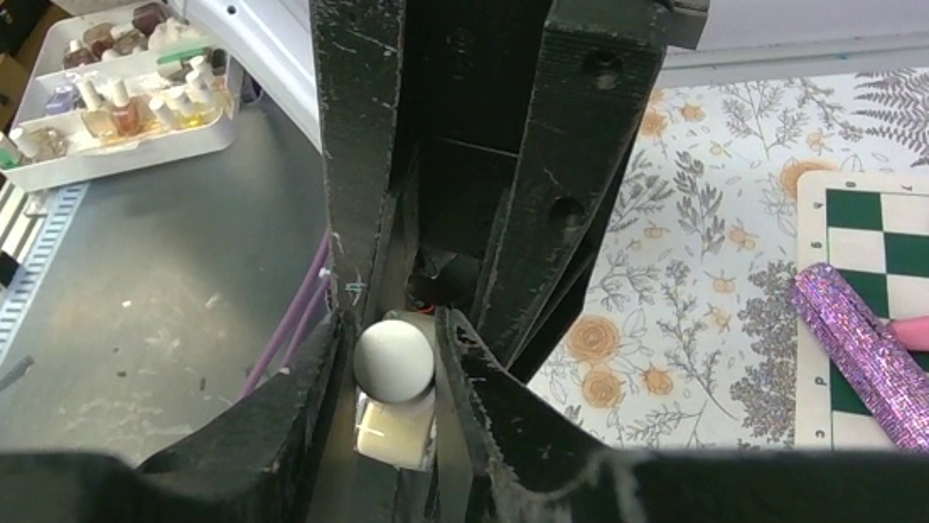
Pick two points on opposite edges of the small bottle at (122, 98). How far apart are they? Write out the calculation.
Physical span ≈ 6.2 cm
Edge pixels: (117, 79), (131, 133)
Apparent span = √((131 - 117)² + (133 - 79)²) = 56 px
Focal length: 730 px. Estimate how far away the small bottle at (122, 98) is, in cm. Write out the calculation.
Depth = focal length × physical span / apparent span = 730 × 6.2 / 56 = 80.8 cm
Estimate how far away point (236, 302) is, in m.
0.653
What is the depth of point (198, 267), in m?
0.692
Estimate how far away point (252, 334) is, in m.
0.629
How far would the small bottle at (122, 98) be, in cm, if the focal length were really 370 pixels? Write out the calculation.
Depth = focal length × physical span / apparent span = 370 × 6.2 / 56 = 41.0 cm
